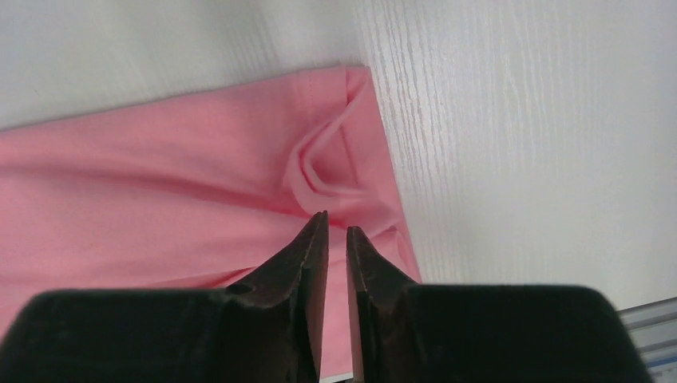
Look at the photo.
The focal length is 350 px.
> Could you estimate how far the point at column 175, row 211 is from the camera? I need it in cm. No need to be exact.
approx. 20 cm
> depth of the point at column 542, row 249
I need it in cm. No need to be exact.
approx. 23 cm
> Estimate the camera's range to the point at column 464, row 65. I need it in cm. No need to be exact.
approx. 18 cm
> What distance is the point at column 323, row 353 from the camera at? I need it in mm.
approx. 254 mm
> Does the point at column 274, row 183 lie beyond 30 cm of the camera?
nope
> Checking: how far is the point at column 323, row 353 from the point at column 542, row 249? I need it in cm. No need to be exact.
approx. 17 cm
